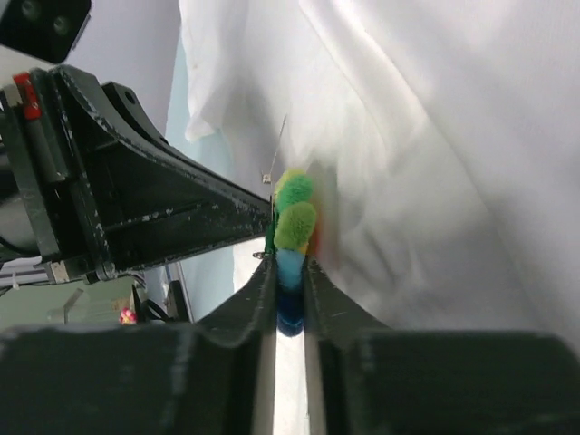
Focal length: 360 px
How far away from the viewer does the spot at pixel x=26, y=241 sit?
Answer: 18.0 cm
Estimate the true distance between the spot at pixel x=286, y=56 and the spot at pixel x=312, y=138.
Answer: 4.8 cm
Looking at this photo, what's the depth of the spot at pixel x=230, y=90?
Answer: 24.0 cm
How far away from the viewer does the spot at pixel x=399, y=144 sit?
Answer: 11.7 cm
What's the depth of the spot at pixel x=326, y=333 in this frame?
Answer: 6.8 cm
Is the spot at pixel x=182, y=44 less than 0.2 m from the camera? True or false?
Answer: False
